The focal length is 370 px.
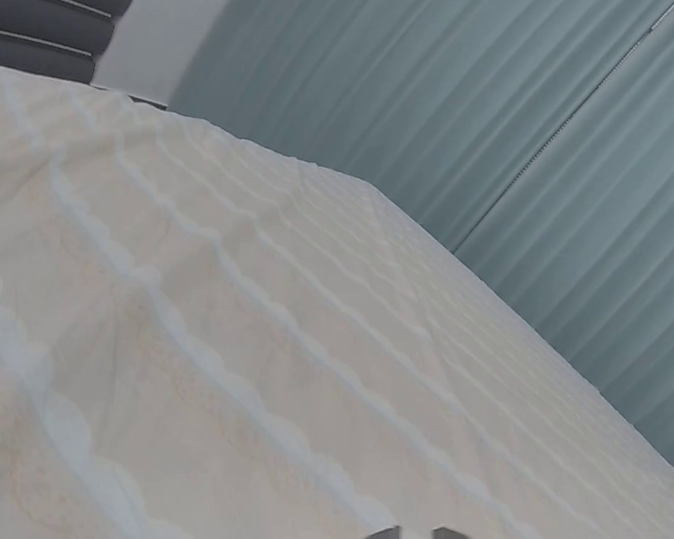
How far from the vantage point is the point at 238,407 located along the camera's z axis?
0.164 metres

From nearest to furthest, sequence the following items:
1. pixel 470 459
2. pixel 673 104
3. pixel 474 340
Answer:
1. pixel 470 459
2. pixel 474 340
3. pixel 673 104

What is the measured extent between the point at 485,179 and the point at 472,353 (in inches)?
41.89

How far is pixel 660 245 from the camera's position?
103.5cm

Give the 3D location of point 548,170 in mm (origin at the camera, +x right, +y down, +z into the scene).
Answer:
(735, -386, 1204)

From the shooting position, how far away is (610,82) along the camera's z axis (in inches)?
42.49

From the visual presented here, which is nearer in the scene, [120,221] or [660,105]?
[120,221]

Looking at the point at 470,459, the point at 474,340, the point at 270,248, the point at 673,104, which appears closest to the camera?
the point at 470,459

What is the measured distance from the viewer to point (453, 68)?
1.346 m

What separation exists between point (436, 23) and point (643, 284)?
128.9 centimetres

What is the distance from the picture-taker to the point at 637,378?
107.0cm

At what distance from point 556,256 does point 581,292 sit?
16.5 centimetres

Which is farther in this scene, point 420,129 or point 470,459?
point 420,129

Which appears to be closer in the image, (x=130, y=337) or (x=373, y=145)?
(x=130, y=337)

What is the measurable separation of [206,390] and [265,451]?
3.9cm

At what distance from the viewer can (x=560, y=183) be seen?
118.9cm

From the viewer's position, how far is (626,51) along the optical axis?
104.1cm

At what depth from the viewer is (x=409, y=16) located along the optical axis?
1409 millimetres

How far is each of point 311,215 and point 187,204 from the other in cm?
19.6

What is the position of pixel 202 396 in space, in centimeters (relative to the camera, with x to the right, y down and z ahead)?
(-6.1, 5.4, 15.8)

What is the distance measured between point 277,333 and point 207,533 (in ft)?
0.440

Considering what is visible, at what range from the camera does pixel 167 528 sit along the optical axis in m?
0.100

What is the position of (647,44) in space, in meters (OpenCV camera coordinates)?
(1.060, -0.905, 0.993)
